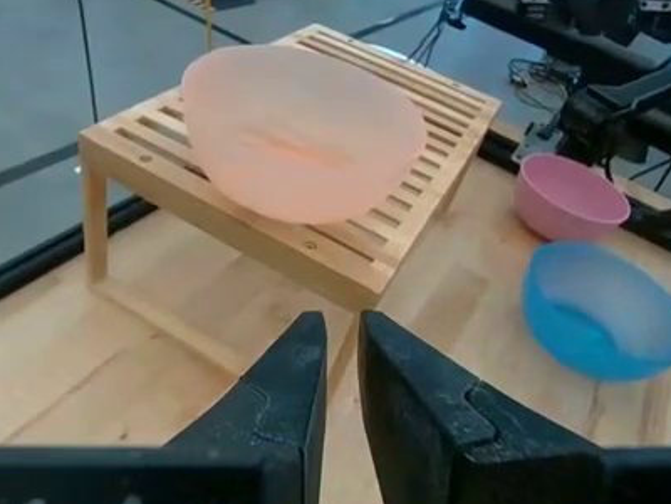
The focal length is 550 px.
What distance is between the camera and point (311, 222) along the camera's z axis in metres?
0.358

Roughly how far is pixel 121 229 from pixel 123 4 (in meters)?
2.992

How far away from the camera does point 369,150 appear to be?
1.241 feet

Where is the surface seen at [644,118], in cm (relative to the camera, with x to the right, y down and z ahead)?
(58.0, -25.1, 105.5)

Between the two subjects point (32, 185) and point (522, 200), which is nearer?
point (522, 200)

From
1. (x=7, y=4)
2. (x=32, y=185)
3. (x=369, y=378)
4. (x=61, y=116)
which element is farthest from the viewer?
(x=7, y=4)

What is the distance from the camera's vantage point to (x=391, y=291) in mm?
601

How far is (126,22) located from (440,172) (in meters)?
2.900

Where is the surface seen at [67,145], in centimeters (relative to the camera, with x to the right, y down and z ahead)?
(-100.9, -40.1, 196.5)

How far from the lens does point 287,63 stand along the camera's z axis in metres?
0.418

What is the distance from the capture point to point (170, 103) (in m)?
0.453

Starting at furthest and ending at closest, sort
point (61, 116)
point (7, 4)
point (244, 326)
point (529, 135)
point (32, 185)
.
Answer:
point (7, 4) > point (61, 116) > point (32, 185) > point (529, 135) > point (244, 326)

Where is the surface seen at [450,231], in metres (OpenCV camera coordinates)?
(0.147, -0.027, 0.718)

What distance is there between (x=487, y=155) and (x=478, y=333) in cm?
39.9

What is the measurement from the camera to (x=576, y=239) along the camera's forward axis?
709mm

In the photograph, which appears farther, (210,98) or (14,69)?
(14,69)

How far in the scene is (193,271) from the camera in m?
0.544

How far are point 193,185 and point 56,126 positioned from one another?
1985 millimetres

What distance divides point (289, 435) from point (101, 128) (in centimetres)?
39.8

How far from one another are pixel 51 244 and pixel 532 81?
3.297 metres

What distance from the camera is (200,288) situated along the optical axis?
531 millimetres

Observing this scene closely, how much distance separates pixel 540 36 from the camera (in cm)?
111.9

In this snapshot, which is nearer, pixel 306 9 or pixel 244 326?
pixel 244 326
